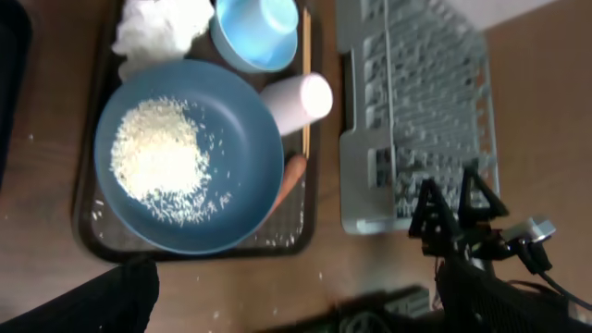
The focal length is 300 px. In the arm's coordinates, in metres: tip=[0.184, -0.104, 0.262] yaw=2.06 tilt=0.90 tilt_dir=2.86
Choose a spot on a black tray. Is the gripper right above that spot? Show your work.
Black tray: pixel (116, 248)
Where the gripper would land: (117, 227)
Offset right in the image ≈ 0.000 m
Offset up in the image ≈ -0.021 m
Image right, in the arm's axes = (cos(yaw), sin(yaw)) = (cos(2.06), sin(2.06)) = (-0.470, 0.883)
Image up, in the arm's axes = (-sin(yaw), cos(yaw)) = (-0.883, -0.470)
Move = offset right × image right + offset up × image up = 0.000 × (-0.470, 0.883) + (-0.021) × (-0.883, -0.470) = (0.019, 0.010) m
New position = tip + move = (0.184, -0.104) + (0.019, 0.010) = (0.203, -0.094) m
Distance to move = √(0.019² + 0.010²) = 0.021 m
Lined up (within 0.02 m)? 0.021 ≥ 0.02, so no
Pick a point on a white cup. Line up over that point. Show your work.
White cup: pixel (297, 98)
Where the gripper would land: (117, 227)
Offset right in the image ≈ 0.165 m
Offset up in the image ≈ 0.153 m
Image right, in the arm's axes = (cos(yaw), sin(yaw)) = (cos(2.06), sin(2.06)) = (-0.470, 0.883)
Image up, in the arm's axes = (-sin(yaw), cos(yaw)) = (-0.883, -0.470)
Move = offset right × image right + offset up × image up = 0.165 × (-0.470, 0.883) + 0.153 × (-0.883, -0.470) = (-0.213, 0.074) m
New position = tip + move = (0.184, -0.104) + (-0.213, 0.074) = (-0.029, -0.030) m
Distance to move = √((-0.213)² + 0.074²) = 0.225 m
Already lined up (within 0.02 m)? 0.225 ≥ 0.02, so no
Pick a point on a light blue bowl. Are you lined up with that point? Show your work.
Light blue bowl: pixel (276, 61)
Where the gripper would land: (117, 227)
Offset right in the image ≈ 0.158 m
Offset up in the image ≈ 0.212 m
Image right, in the arm's axes = (cos(yaw), sin(yaw)) = (cos(2.06), sin(2.06)) = (-0.470, 0.883)
Image up, in the arm's axes = (-sin(yaw), cos(yaw)) = (-0.883, -0.470)
Move = offset right × image right + offset up × image up = 0.158 × (-0.470, 0.883) + 0.212 × (-0.883, -0.470) = (-0.261, 0.040) m
New position = tip + move = (0.184, -0.104) + (-0.261, 0.040) = (-0.077, -0.064) m
Distance to move = √((-0.261)² + 0.040²) = 0.264 m
Lined up (within 0.02 m)? 0.264 ≥ 0.02, so no
